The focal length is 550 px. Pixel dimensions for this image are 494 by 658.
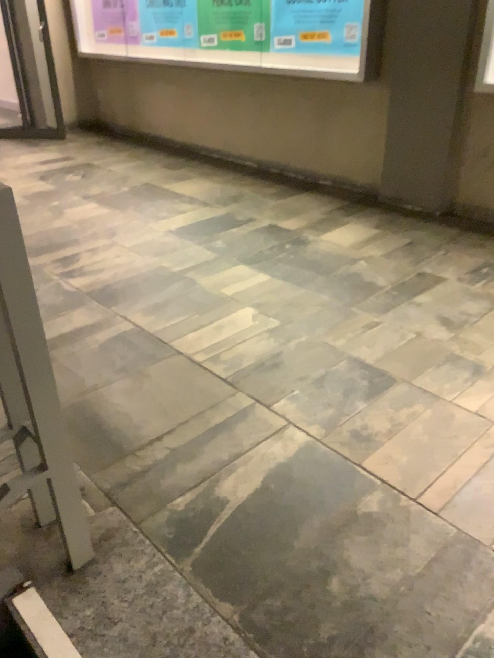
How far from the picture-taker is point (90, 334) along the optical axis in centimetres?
226

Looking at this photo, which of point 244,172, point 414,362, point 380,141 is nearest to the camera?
point 414,362

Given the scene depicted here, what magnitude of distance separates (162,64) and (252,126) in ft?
3.81

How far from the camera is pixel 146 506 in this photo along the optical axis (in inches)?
57.2

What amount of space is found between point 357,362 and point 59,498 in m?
1.17

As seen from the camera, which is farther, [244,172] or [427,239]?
[244,172]

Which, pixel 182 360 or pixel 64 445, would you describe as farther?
pixel 182 360

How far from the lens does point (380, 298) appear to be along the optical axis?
97.4 inches

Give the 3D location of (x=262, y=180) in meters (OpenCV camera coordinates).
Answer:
(0.13, -1.11, 4.29)

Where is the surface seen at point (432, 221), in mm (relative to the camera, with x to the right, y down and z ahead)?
(1166, -631, 3453)

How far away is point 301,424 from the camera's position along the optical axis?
5.71ft

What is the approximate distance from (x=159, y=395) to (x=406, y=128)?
2512 millimetres

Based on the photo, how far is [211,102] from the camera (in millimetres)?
4836

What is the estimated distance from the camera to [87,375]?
199 cm

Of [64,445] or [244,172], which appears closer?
[64,445]

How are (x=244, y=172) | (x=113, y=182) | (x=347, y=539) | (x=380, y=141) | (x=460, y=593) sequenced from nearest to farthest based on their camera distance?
(x=460, y=593)
(x=347, y=539)
(x=380, y=141)
(x=113, y=182)
(x=244, y=172)

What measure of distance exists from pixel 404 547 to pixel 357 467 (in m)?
0.28

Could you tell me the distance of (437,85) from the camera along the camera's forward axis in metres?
3.22

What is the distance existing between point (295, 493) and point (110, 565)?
0.50 m

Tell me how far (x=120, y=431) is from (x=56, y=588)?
0.53m

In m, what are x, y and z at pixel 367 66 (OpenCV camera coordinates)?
(0.79, -1.64, 3.56)

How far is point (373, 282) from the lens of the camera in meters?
2.61

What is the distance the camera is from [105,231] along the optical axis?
3.29 m
